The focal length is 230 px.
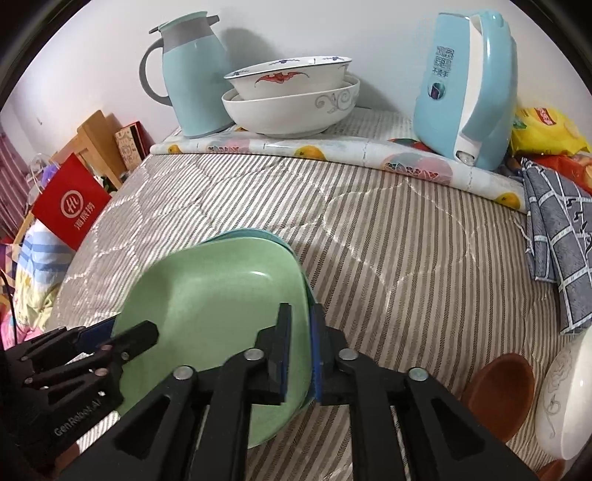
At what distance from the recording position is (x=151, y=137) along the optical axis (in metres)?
0.564

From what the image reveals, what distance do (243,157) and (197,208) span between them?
0.323 ft

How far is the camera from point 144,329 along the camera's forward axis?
0.120 metres

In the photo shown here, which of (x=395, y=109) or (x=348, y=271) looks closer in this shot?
(x=348, y=271)

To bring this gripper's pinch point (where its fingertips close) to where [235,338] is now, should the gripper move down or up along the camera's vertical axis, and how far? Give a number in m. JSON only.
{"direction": "down", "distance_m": 0.023}

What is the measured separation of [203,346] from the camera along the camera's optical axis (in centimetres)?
14.4

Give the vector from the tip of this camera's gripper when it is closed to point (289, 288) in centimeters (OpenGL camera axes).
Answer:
(-0.9, 1.3, -1.8)

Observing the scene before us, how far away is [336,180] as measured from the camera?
23.7cm

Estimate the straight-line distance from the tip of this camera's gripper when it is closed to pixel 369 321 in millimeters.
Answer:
58

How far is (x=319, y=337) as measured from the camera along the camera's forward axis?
0.089m

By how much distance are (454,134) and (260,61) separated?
359 millimetres

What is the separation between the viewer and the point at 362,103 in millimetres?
338

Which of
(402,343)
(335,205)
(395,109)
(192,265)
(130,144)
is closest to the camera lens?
(402,343)

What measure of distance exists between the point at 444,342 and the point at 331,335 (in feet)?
0.361

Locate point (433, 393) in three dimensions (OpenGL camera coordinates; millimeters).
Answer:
(42, -45, -53)

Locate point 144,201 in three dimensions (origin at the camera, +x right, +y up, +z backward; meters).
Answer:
(-0.237, 0.077, -0.280)

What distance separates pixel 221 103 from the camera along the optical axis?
1.017 feet

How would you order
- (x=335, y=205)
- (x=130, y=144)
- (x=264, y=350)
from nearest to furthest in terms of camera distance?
1. (x=264, y=350)
2. (x=335, y=205)
3. (x=130, y=144)

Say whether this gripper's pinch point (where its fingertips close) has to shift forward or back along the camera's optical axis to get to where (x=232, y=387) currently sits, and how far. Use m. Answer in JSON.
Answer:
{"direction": "back", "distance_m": 0.071}

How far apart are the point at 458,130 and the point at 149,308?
35.3cm

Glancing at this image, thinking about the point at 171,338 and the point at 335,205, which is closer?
the point at 171,338

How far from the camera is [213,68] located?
10.15 inches

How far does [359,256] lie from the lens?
0.610 feet

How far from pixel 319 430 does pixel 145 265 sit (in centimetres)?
23.8

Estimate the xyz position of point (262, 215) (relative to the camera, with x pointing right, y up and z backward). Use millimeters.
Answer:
(-39, 38, -225)

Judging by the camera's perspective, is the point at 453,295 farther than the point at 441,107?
No

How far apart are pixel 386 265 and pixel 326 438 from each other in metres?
0.142
